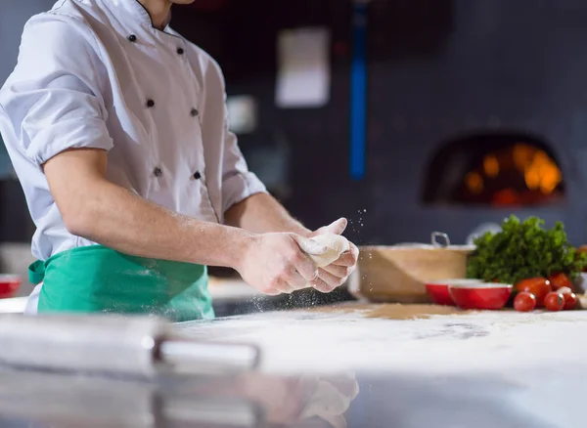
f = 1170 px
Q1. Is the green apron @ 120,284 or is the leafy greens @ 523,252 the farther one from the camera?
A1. It's the leafy greens.

